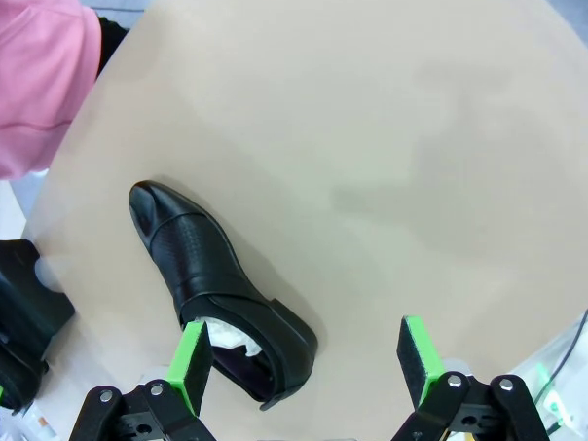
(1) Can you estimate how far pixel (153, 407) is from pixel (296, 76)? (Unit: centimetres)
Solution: Looks like 31.1 cm.
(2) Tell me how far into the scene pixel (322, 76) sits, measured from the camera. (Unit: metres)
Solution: The camera is 0.317 m from pixel (322, 76).
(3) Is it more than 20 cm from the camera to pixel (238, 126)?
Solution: Yes
